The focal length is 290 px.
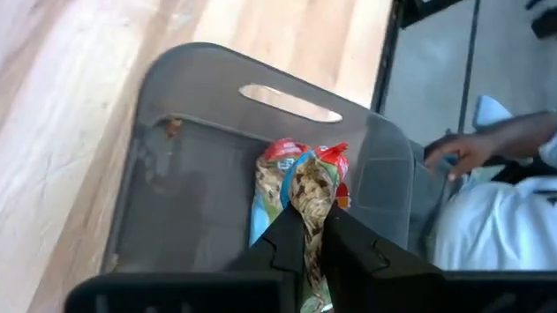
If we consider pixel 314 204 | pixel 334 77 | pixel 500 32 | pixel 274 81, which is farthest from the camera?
pixel 500 32

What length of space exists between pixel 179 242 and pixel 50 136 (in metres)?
0.08

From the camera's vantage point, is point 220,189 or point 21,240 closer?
point 21,240

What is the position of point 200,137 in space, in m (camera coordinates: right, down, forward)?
(-0.047, -0.012, 0.175)

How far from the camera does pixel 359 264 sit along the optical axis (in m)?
0.06

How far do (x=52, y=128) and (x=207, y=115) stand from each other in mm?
77

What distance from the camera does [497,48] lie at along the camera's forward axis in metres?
2.01

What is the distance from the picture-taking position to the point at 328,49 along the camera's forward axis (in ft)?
0.77

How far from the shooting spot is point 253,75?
11.4 cm

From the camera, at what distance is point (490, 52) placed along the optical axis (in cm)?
194.5

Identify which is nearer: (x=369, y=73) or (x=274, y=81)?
(x=274, y=81)

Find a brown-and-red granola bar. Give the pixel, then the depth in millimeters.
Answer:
(312,188), 95 millimeters

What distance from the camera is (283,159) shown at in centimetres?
17.4

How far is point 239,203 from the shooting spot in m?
0.19

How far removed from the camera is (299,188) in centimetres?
9.6

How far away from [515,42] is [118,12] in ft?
9.55

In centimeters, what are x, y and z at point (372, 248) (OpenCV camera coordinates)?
(2.2, 2.2, 6.7)

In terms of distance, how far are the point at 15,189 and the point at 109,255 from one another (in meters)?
0.05
